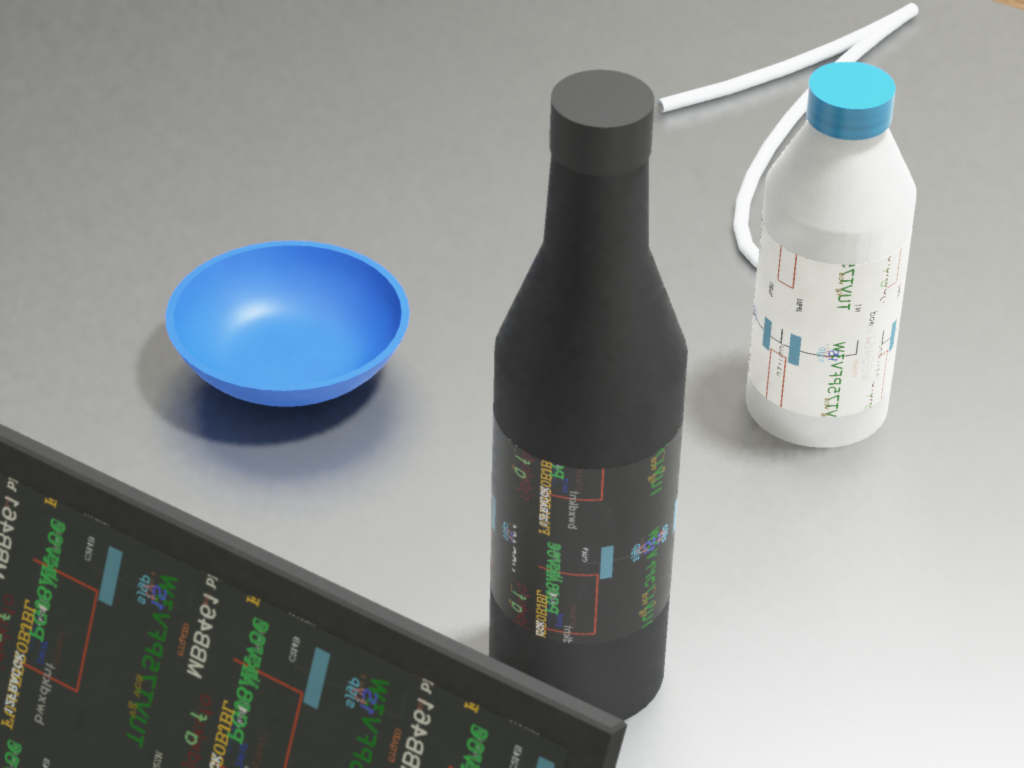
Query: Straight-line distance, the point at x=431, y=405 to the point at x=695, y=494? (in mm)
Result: approximately 109 mm
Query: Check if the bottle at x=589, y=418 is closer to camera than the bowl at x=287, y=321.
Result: yes
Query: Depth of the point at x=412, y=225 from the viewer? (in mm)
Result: approximately 1156 mm
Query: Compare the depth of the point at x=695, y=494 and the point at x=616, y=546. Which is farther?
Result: the point at x=695, y=494
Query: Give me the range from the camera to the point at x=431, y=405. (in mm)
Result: approximately 1067 mm
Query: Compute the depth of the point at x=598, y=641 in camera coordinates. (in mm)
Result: approximately 913 mm
